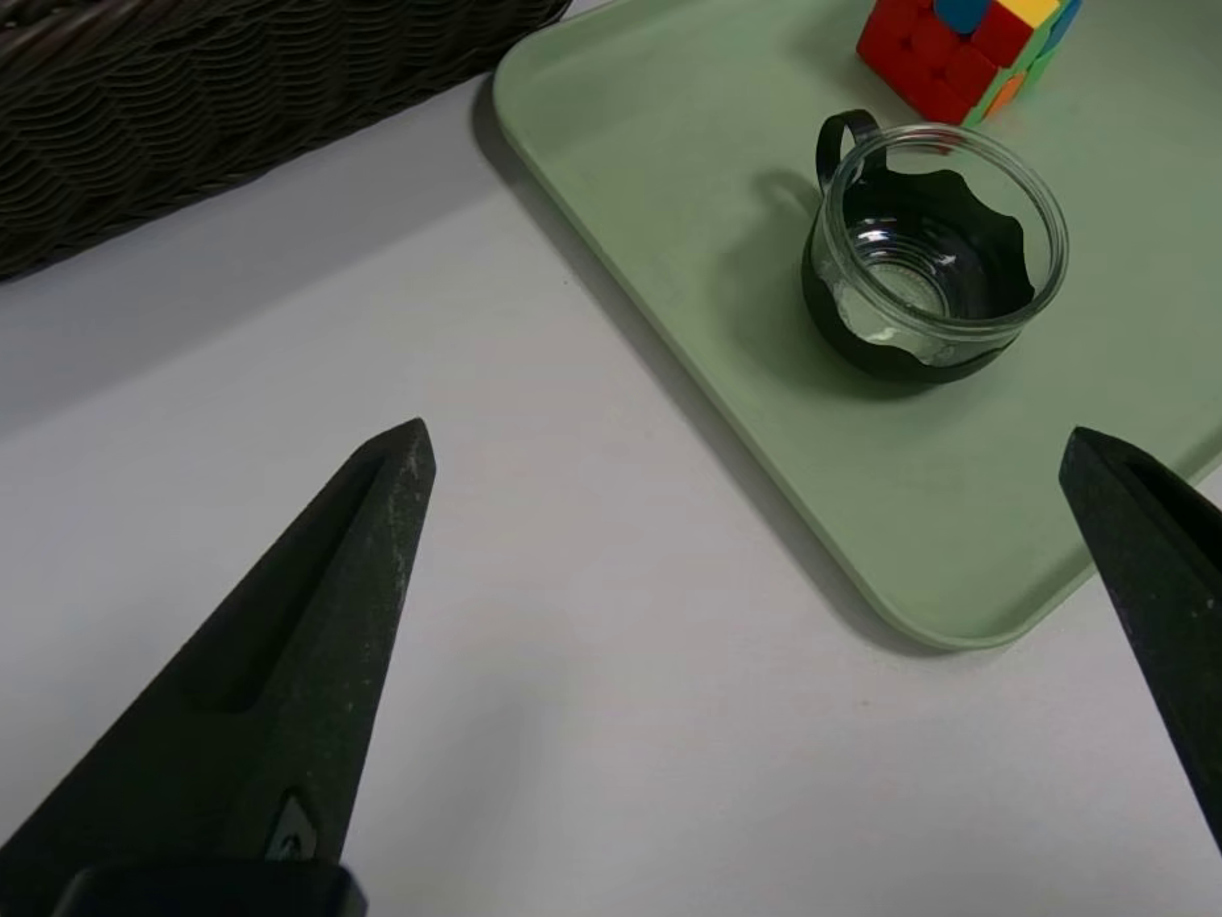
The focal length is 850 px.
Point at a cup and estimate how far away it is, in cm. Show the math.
Pixel: (934, 252)
Edge pixels: (919, 382), (952, 127)
Size in the image = sqrt((952 - 919)^2 + (382 - 127)^2) = 257 px
Real size: about 8.2 cm
Depth = focal length * real size / size in the image = 850 * 8.2 / 257 = 27.1 cm
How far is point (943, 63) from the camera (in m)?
0.314
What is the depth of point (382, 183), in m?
0.294
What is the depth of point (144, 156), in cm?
24.3
